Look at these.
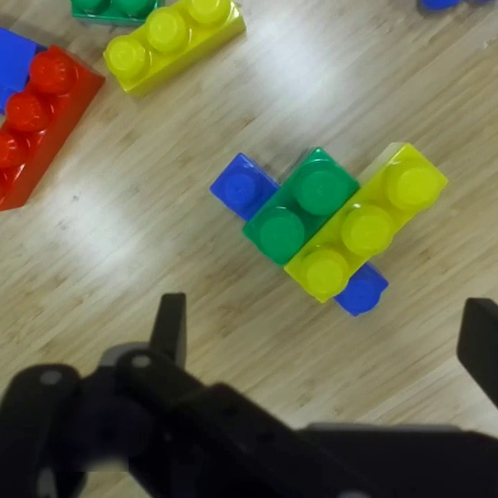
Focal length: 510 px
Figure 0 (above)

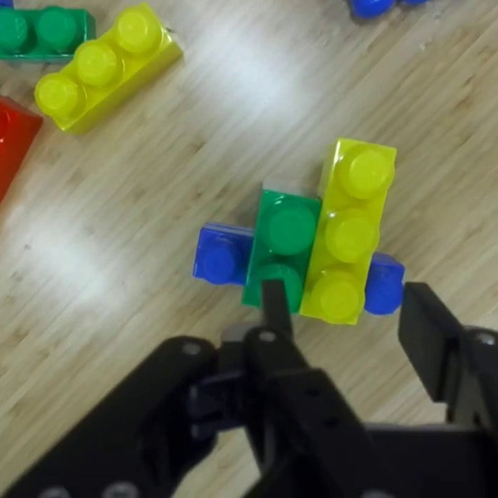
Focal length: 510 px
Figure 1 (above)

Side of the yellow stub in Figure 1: right.
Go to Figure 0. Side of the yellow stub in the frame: right.
